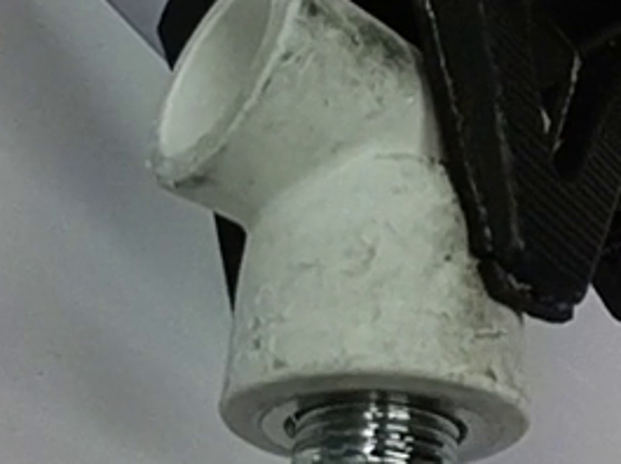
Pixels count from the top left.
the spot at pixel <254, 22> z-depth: 102 millimetres.
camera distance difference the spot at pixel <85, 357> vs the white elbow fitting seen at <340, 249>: 408 millimetres.
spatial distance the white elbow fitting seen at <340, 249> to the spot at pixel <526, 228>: 21 millimetres.
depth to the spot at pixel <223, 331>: 631 millimetres.
